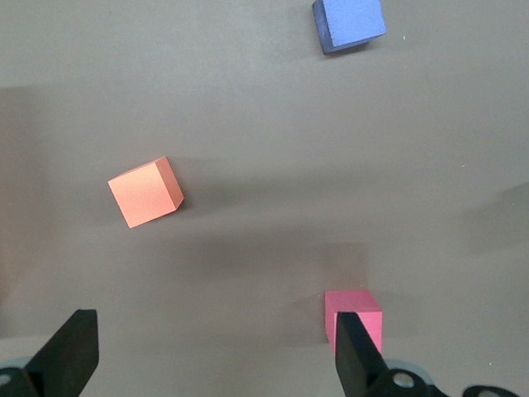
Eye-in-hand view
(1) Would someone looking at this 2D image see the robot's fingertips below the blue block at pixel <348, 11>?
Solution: yes
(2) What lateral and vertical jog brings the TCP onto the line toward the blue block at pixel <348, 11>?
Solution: 12.1 cm to the right, 20.4 cm up
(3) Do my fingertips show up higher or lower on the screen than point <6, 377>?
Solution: higher
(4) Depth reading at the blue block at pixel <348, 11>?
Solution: ~42.6 cm
